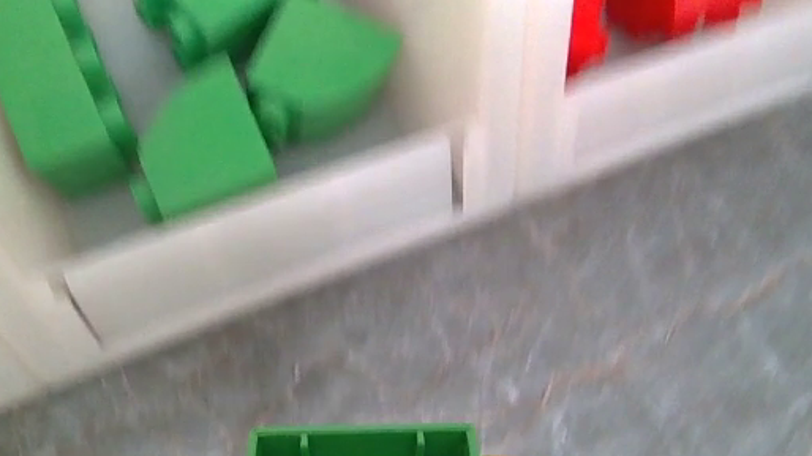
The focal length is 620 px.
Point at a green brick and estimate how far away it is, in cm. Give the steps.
Pixel: (204, 153)
Endpoints: (141, 162), (251, 116)
Size in pixels = √((251 - 141)² + (162 - 116)²) = 119 px
Actual size ≈ 2.8 cm
Distance = focal length × actual size / size in pixels = 620 × 2.8 / 119 = 14.6 cm
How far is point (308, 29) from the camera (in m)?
0.15
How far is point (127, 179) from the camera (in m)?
0.17
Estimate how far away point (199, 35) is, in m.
0.15
